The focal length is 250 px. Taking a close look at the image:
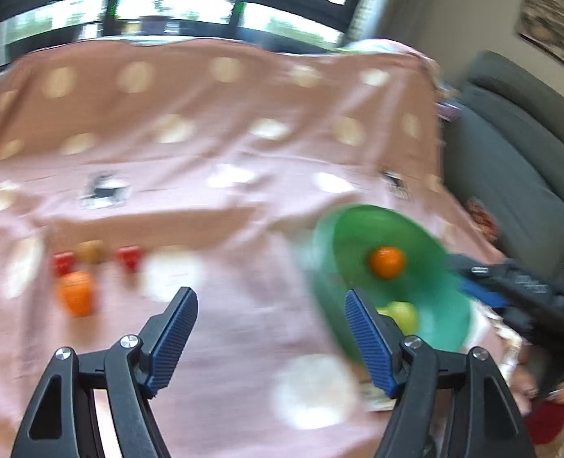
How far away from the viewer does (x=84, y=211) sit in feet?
0.723

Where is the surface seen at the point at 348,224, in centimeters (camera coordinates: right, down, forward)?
(7.9, -0.5, 29.2)

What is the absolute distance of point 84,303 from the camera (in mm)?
159

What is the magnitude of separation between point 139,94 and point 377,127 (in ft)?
1.761

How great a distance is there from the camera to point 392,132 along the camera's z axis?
543 millimetres

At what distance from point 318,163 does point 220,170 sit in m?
0.212

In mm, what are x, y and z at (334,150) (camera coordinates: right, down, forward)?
(118, -174, 531)

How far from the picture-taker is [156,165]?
35.1 centimetres

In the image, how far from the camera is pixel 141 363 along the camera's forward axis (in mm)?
63

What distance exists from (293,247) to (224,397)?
0.179 m

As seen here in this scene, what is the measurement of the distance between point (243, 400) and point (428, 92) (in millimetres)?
776

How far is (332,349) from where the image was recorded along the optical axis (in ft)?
0.630

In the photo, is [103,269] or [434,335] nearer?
[103,269]

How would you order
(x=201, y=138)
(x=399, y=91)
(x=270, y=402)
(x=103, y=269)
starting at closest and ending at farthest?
1. (x=270, y=402)
2. (x=103, y=269)
3. (x=201, y=138)
4. (x=399, y=91)

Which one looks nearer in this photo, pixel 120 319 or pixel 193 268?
pixel 120 319

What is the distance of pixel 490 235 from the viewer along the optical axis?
492 mm

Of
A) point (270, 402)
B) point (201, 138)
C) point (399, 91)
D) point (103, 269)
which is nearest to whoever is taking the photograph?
point (270, 402)

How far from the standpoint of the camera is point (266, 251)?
26.5 cm

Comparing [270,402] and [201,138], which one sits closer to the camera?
[270,402]

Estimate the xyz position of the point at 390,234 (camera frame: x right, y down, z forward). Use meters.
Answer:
(0.145, 0.007, 0.316)

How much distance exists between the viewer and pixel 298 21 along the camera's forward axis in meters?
0.980

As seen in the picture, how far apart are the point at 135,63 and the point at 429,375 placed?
1.949ft

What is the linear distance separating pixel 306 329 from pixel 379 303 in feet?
0.400
